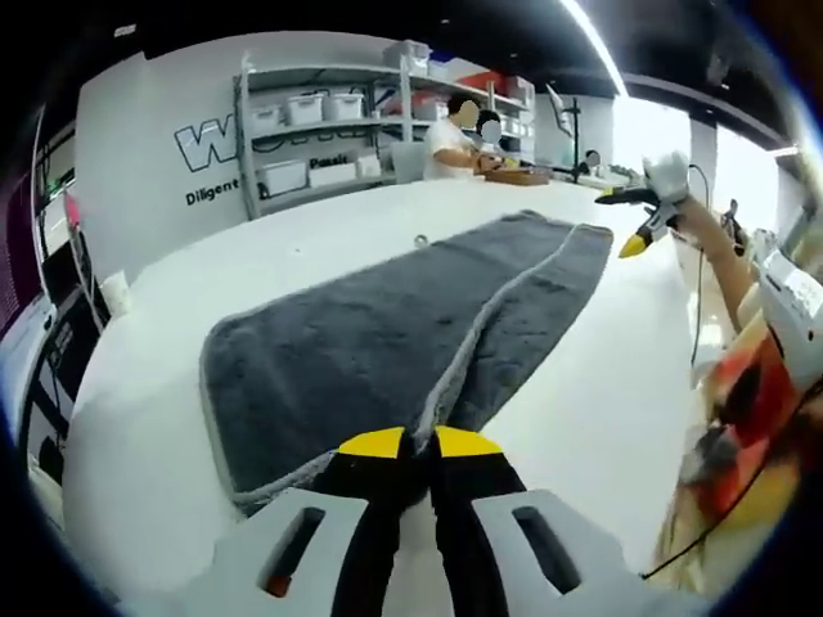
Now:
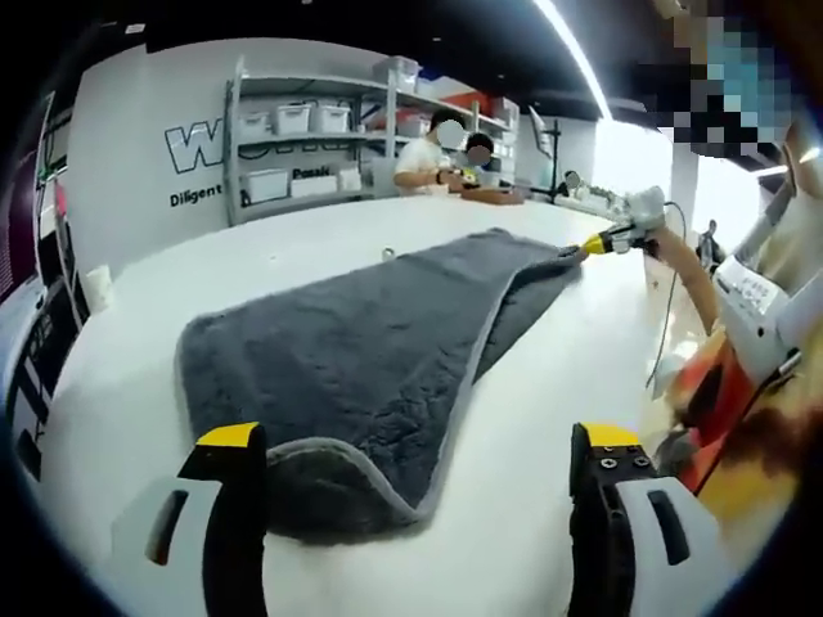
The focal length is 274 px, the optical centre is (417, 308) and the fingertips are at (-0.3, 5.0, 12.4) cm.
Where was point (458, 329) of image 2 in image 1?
[504, 319]
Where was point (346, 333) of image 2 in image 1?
[387, 330]
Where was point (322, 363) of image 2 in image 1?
[363, 364]
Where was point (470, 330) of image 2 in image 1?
[517, 320]
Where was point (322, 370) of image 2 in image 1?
[363, 373]
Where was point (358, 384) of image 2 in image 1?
[405, 386]
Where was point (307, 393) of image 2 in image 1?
[350, 400]
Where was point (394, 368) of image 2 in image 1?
[442, 365]
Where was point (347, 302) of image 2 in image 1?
[383, 295]
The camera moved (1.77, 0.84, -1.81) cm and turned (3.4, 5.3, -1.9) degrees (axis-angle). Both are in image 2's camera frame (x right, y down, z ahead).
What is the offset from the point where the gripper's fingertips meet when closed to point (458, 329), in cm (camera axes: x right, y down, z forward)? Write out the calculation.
Same point in image 1: (504, 319)
Lens distortion: too large to triangulate
Depth ≈ 27.1 cm
Right of the camera = (x - centre x) × depth / focal length = (458 - 417) × 27.1 / 274 = 4.1 cm
Down from the camera = (y - centre y) × depth / focal length = (329 - 308) × 27.1 / 274 = 2.1 cm
Offset = (right, down, depth) - fingertips = (4.1, 2.1, 27.1) - (-0.3, 5.0, 12.4) = (4.4, -2.9, 14.7) cm
If I closed now, would that point be between the fingertips? no
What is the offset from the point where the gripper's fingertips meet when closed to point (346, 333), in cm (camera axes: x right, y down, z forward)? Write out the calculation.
Same point in image 1: (387, 330)
Lens distortion: too large to triangulate
Depth ≈ 25.9 cm
Right of the camera ≈ -6.9 cm
Down from the camera ≈ 2.4 cm
Offset = (right, down, depth) - fingertips = (-6.9, 2.4, 25.9) - (-0.3, 5.0, 12.4) = (-6.6, -2.6, 13.5) cm
If I closed now, would that point be between the fingertips? no
